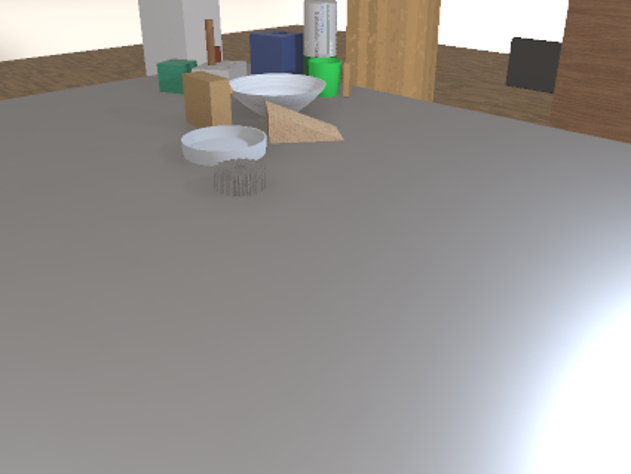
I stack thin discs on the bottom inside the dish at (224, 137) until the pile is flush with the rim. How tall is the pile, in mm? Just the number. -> 14
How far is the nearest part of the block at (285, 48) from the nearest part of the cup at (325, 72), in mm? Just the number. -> 58
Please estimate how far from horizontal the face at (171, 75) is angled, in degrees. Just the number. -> 90
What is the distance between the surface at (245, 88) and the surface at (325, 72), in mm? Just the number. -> 125
